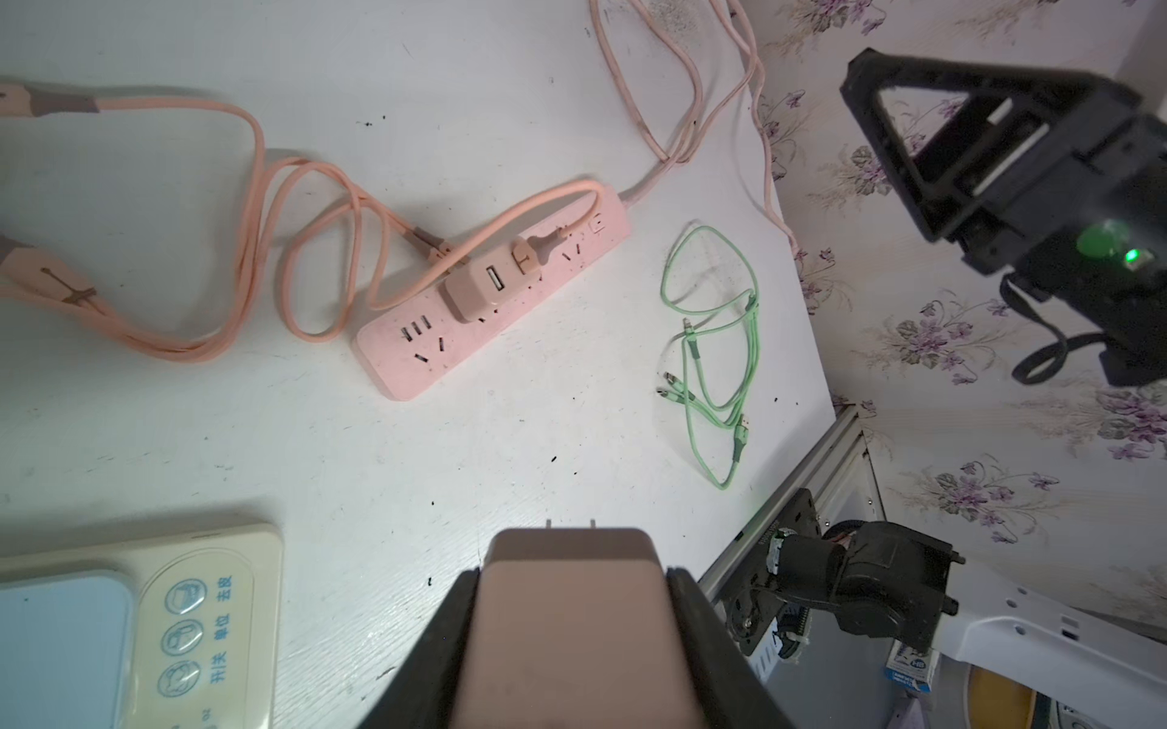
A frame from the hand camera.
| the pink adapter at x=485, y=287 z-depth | 20.8 centimeters |
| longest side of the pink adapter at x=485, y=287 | 5.3 centimeters |
